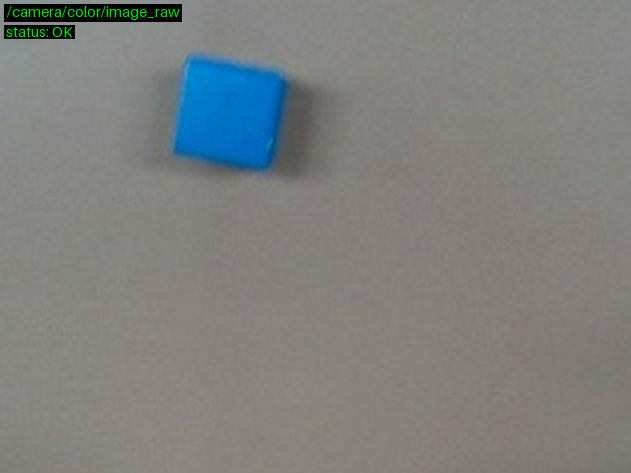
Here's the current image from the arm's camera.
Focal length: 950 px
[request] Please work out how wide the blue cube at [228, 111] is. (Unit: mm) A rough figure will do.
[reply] 52
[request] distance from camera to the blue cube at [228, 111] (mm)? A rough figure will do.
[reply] 473
